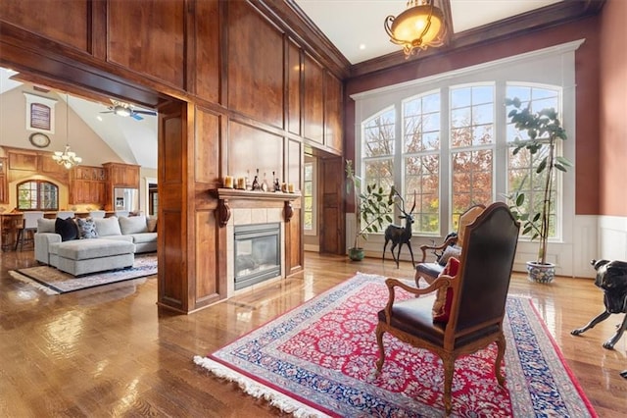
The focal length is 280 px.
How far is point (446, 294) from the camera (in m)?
1.602
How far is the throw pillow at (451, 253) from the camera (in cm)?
330.5
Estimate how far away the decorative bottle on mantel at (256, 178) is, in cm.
383.2
